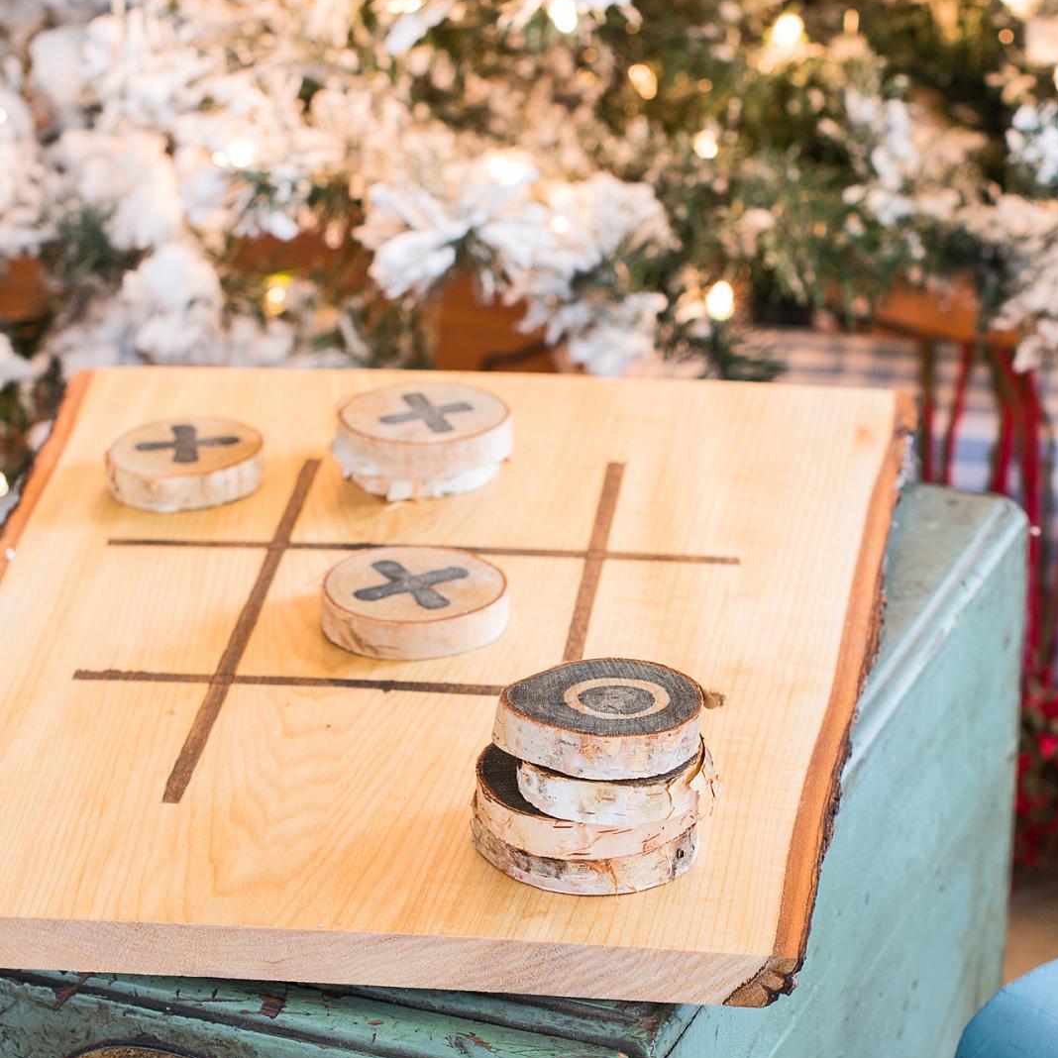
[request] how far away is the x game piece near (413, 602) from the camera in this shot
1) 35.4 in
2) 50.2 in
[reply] 1)
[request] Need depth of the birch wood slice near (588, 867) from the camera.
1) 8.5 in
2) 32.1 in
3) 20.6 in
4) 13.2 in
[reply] 2)
